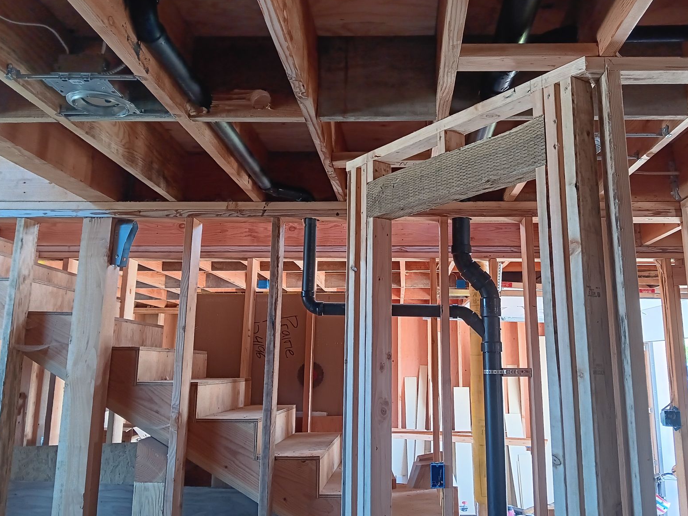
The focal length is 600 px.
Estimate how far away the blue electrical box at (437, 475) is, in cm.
296.5
